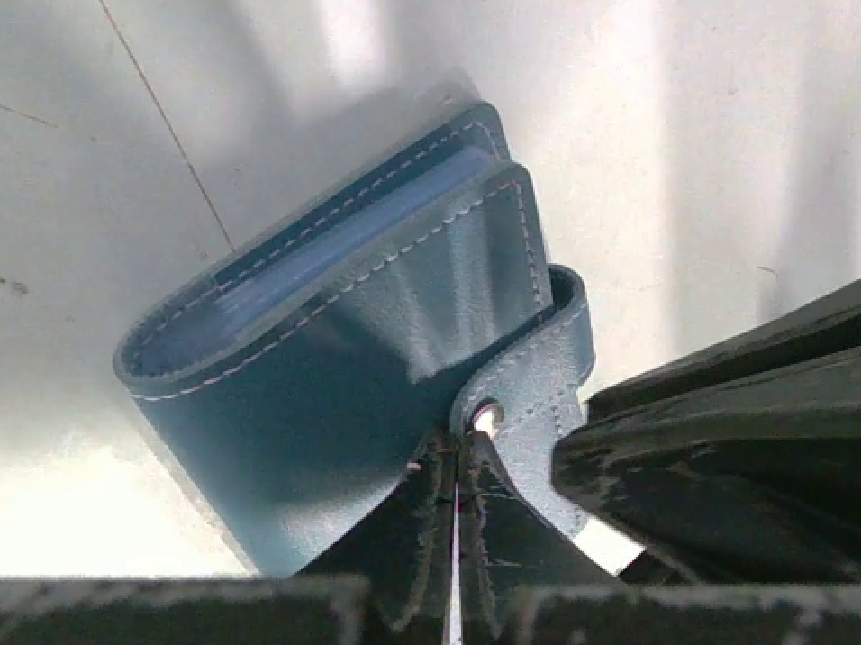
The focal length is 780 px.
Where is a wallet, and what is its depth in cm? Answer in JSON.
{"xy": [384, 325], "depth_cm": 12.7}
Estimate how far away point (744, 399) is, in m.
0.110
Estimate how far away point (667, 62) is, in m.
0.167
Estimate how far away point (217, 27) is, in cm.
10.7
